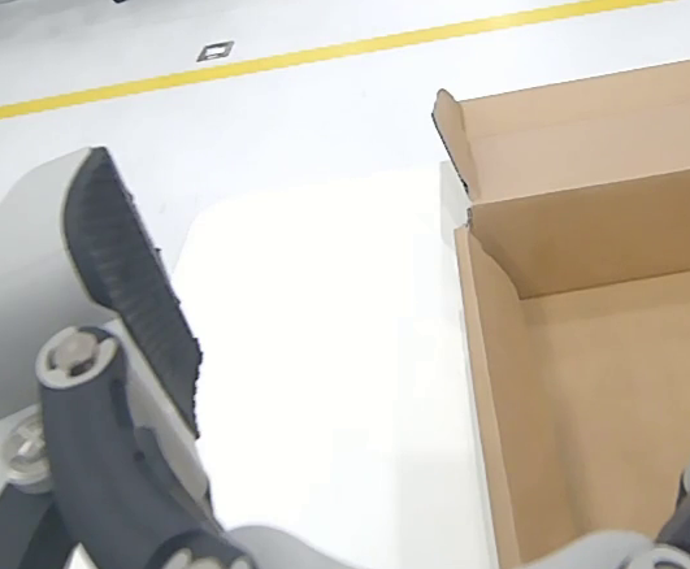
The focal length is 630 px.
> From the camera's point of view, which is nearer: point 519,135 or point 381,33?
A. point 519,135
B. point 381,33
A
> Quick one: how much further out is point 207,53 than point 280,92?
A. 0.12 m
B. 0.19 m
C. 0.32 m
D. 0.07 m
C
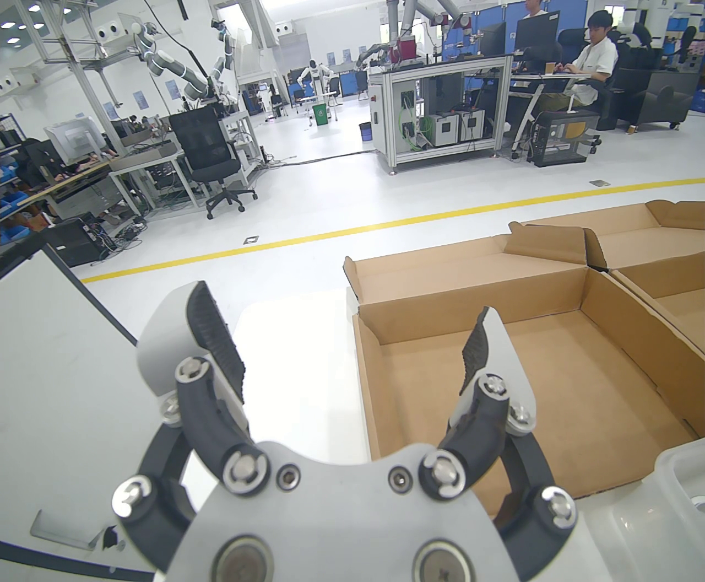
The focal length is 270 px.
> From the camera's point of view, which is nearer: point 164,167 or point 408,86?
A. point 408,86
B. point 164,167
A
